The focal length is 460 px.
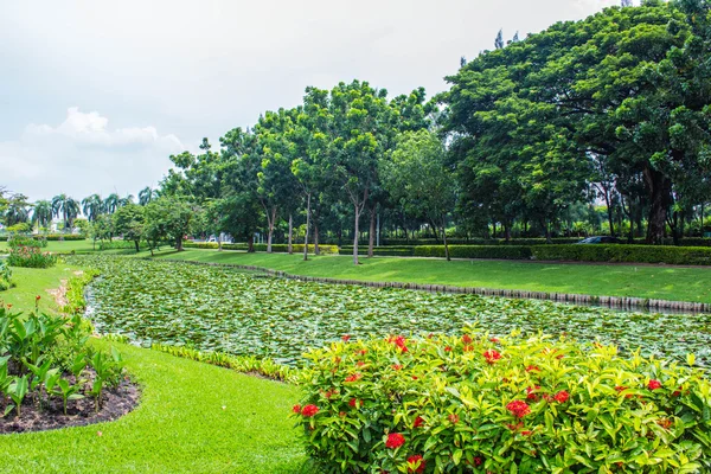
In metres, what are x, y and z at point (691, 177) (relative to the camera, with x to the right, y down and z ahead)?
(13.91, -2.48, 19.02)

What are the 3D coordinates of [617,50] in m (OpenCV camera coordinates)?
(13.16, -9.35, 23.02)

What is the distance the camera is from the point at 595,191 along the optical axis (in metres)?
35.7

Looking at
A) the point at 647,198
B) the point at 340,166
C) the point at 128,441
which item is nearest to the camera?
the point at 128,441

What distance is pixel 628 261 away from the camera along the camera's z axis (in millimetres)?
22984

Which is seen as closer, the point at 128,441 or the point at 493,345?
the point at 493,345

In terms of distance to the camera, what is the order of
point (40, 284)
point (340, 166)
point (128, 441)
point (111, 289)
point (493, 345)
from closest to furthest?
point (493, 345) → point (128, 441) → point (40, 284) → point (111, 289) → point (340, 166)

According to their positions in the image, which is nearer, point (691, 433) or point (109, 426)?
point (691, 433)

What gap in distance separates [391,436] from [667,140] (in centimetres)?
2240

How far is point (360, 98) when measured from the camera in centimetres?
3044

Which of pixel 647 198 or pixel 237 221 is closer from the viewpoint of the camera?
pixel 647 198

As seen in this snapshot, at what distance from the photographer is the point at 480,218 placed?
107ft

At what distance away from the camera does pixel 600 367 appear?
326 centimetres

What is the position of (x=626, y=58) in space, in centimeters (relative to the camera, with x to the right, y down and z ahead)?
(1276, -840, 2164)

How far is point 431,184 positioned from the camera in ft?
93.5

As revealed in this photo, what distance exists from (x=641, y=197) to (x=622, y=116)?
19.1 meters

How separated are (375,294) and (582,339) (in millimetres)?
10110

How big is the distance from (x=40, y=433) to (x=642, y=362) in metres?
5.74

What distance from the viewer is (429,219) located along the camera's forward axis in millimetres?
47312

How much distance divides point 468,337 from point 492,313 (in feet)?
36.3

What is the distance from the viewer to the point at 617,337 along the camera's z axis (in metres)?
10.8

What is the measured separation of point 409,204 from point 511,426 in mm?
28353

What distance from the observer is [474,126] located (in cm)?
2847
